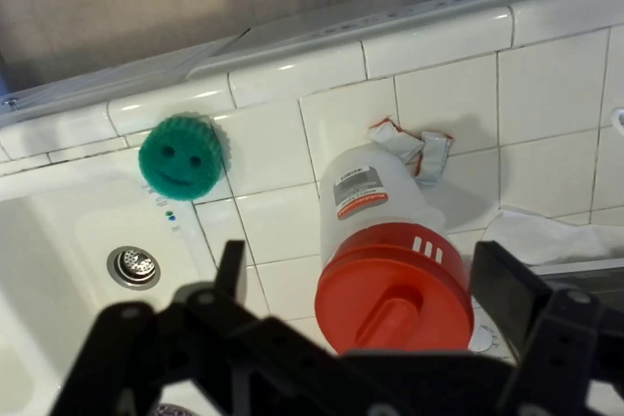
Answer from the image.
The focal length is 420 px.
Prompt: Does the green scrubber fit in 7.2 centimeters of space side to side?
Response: No

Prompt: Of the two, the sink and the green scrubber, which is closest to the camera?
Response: green scrubber

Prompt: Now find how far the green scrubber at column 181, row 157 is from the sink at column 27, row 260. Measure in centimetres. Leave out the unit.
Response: 48.3

